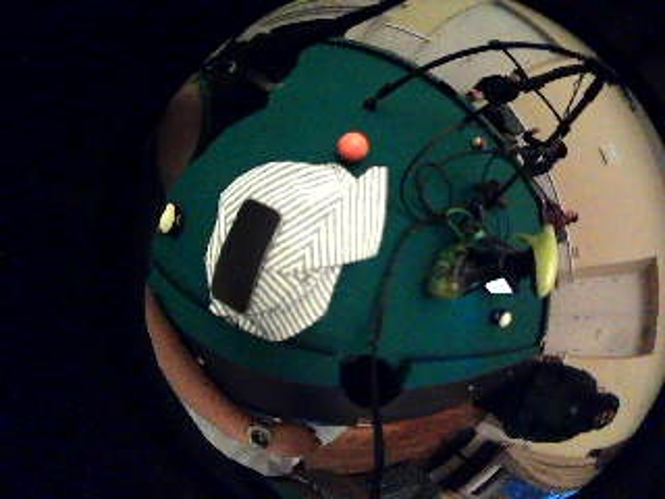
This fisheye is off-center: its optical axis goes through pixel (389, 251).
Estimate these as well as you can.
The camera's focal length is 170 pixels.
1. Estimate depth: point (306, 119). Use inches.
10.4 in
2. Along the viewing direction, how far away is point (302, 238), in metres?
0.217 m
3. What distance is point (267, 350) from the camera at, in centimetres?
16.5 cm
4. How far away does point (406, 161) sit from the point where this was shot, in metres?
0.364 m
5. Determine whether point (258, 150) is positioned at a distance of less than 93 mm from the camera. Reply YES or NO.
NO
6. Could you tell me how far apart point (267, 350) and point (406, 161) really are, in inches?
17.7 in
